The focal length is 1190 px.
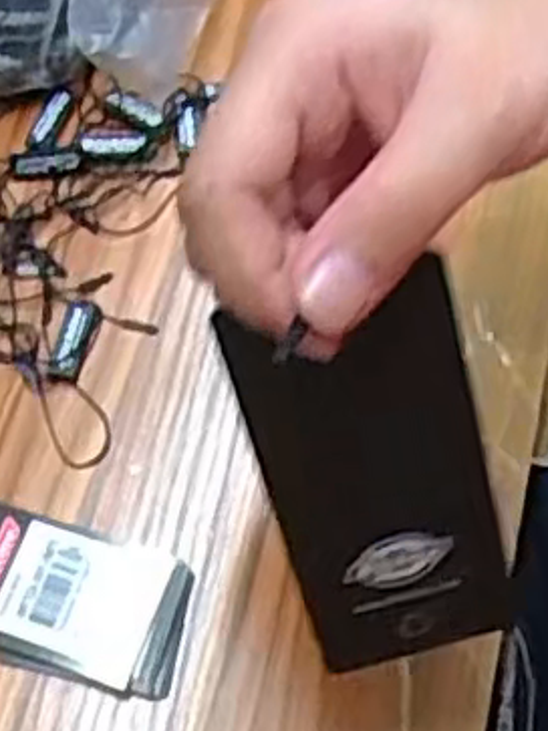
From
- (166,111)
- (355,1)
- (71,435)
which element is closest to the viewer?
(355,1)

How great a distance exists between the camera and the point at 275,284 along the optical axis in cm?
22.4

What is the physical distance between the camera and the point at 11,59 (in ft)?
1.36

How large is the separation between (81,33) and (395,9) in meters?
0.20

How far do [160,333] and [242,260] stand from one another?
18.0 centimetres

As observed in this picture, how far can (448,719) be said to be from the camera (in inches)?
13.49

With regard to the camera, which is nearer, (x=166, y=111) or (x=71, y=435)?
(x=71, y=435)

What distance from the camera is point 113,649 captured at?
34.8cm

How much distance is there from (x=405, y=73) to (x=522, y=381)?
7.36 inches

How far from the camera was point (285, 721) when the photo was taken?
0.34m

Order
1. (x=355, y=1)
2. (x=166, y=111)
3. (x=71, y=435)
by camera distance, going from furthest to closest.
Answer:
(x=166, y=111), (x=71, y=435), (x=355, y=1)

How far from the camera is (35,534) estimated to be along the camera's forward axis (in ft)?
1.17

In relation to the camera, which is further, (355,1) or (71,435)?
(71,435)

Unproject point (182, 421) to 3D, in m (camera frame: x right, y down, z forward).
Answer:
(-0.030, 0.018, 0.386)

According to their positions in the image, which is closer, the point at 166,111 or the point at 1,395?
the point at 1,395

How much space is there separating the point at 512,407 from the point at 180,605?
0.425 feet

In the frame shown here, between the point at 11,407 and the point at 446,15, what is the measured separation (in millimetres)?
208

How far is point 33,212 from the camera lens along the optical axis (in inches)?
16.27

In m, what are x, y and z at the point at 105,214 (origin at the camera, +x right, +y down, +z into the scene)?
(-0.060, -0.054, 0.419)

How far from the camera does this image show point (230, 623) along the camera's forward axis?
14.02 inches

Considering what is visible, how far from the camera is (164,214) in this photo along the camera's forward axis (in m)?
0.42

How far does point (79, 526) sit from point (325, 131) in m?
0.17

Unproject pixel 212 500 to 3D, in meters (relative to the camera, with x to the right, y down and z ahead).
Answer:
(-0.019, 0.042, 0.373)
